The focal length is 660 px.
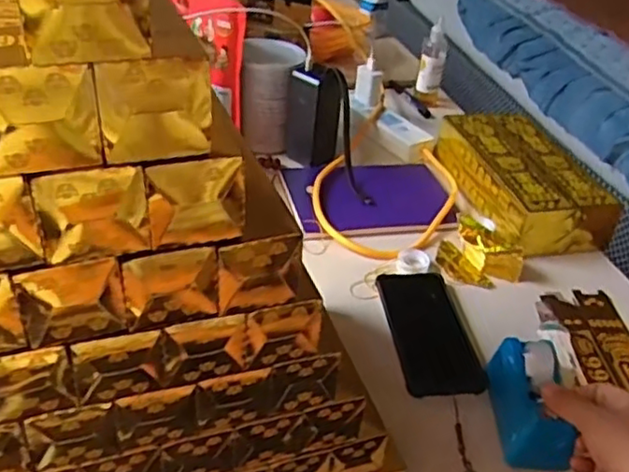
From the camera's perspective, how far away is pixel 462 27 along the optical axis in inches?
82.51

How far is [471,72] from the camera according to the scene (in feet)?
6.628

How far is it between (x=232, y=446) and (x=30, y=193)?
20.4 cm

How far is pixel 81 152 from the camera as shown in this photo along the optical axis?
26.6 centimetres

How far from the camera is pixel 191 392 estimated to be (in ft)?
1.199

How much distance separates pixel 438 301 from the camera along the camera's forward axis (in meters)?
0.683

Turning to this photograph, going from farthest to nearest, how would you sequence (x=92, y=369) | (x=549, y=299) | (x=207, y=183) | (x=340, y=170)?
(x=340, y=170) > (x=549, y=299) > (x=92, y=369) > (x=207, y=183)

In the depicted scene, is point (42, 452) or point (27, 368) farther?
point (42, 452)

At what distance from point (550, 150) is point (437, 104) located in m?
0.305

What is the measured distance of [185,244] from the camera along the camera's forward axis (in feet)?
1.013

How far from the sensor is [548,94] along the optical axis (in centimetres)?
168.7

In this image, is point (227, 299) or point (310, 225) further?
point (310, 225)

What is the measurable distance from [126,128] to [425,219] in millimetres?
584

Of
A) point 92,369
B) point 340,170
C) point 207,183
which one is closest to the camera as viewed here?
point 207,183

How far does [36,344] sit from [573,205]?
2.123 ft

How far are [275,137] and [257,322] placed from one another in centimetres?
61.6

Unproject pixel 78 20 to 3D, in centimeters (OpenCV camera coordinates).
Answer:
(-8.3, -7.6, 23.8)

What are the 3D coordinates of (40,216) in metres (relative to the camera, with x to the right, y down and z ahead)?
(-0.112, -0.008, 0.279)

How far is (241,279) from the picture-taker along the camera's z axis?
0.333 m

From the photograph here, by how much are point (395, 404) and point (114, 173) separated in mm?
395

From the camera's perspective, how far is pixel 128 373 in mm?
338

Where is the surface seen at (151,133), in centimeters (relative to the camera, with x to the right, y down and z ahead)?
(-6.6, -4.2, 27.2)

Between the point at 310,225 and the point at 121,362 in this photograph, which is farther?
the point at 310,225
